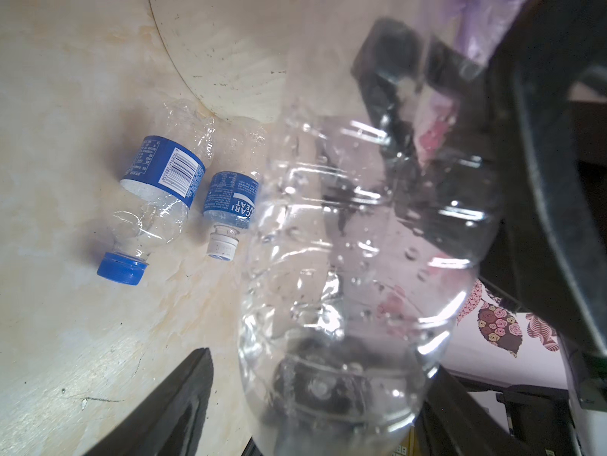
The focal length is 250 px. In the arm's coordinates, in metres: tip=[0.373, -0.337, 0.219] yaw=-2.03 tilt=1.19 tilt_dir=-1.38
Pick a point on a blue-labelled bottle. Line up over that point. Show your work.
Blue-labelled bottle: pixel (166, 171)
Going straight down, the gripper lands at: (48, 310)
Error right in the image ≈ 0.044 m
Error up in the image ≈ 0.101 m
Image right, in the arm's axes = (cos(yaw), sin(yaw)) = (cos(-2.03), sin(-2.03)) = (-0.443, -0.896)
Image up, in the arm's axes = (-sin(yaw), cos(yaw)) = (0.896, -0.443)
Move = error right × image right + error up × image up = 0.044 × (-0.443, -0.896) + 0.101 × (0.896, -0.443) = (0.071, -0.084) m
Goal = tip + move = (0.373, -0.337) + (0.071, -0.084) = (0.444, -0.421) m
Length of the move = √(0.071² + (-0.084)²) = 0.110 m
Lined up before the move (within 0.02 m)? 0.110 ≥ 0.02, so no
